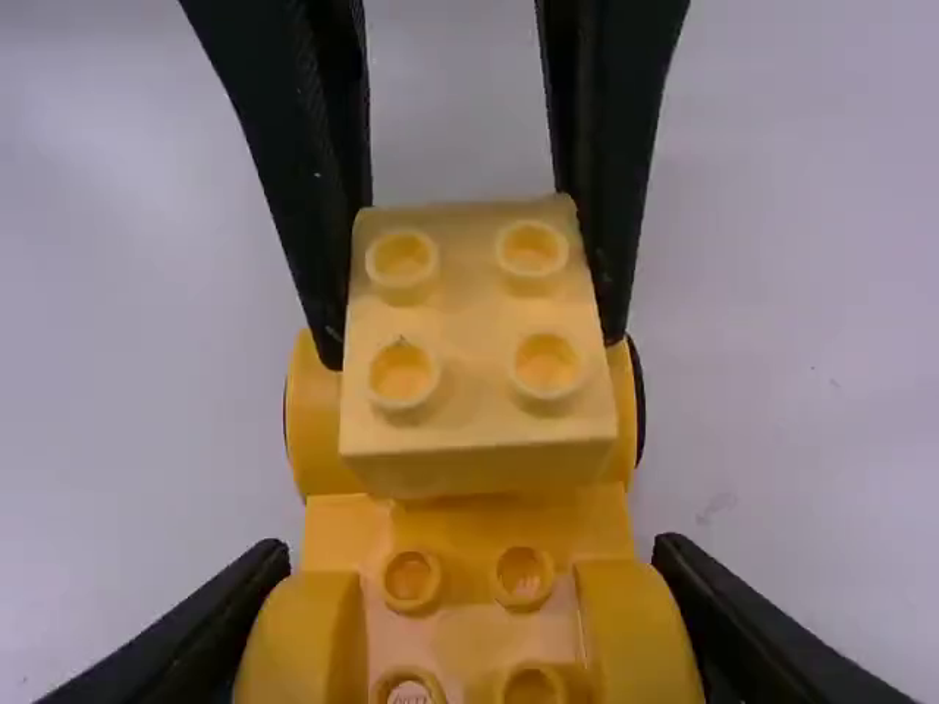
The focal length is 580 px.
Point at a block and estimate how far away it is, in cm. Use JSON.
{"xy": [477, 389], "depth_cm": 6.8}
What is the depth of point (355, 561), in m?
0.08
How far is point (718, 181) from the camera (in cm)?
15.8
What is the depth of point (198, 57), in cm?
20.8
